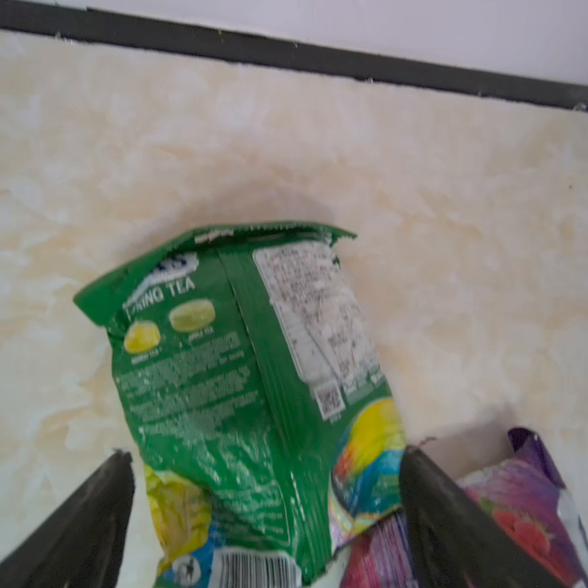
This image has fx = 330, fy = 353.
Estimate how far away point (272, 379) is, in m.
0.13
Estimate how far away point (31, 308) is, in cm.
15.7
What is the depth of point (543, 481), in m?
0.16
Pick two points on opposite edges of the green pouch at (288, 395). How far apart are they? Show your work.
Physical span ~ 11.1 cm
Opposite edges: (135, 439), (380, 370)
Apparent span = sqrt((380 - 135)**2 + (439 - 370)**2) = 255 px
